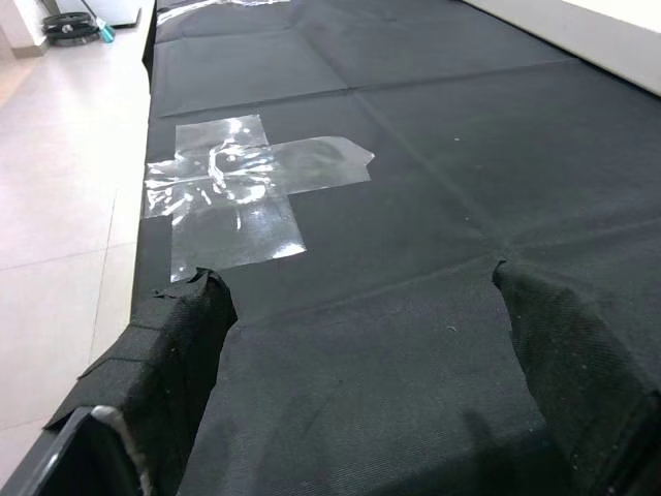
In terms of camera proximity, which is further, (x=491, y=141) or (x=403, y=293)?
(x=491, y=141)

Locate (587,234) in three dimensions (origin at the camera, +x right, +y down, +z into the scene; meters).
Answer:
(0.118, -0.008, 0.198)

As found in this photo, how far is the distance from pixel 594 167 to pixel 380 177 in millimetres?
123

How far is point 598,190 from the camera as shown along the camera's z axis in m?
0.225

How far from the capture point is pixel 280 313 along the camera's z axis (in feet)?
0.559

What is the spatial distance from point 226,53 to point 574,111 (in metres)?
0.316

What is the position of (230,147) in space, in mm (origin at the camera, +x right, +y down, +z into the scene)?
(-65, -66, 272)

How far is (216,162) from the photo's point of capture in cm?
25.8

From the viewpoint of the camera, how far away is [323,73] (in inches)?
14.58

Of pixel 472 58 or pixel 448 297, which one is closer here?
pixel 448 297

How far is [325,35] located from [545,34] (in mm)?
221

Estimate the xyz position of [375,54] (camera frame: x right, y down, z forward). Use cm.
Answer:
(4.1, -18.8, 40.7)

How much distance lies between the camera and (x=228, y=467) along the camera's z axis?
126mm

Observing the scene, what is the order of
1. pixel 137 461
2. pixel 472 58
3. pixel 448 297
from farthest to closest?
1. pixel 472 58
2. pixel 448 297
3. pixel 137 461

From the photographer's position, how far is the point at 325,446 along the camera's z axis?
131mm

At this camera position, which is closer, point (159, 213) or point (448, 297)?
point (448, 297)

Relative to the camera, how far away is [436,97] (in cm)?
32.5

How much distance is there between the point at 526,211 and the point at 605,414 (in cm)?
16.4

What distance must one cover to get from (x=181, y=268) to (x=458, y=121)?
0.687ft

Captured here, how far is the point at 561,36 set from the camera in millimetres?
395

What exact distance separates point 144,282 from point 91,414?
0.142 m

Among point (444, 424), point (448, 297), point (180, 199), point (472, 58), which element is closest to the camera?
point (444, 424)

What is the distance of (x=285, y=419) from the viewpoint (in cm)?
13.8
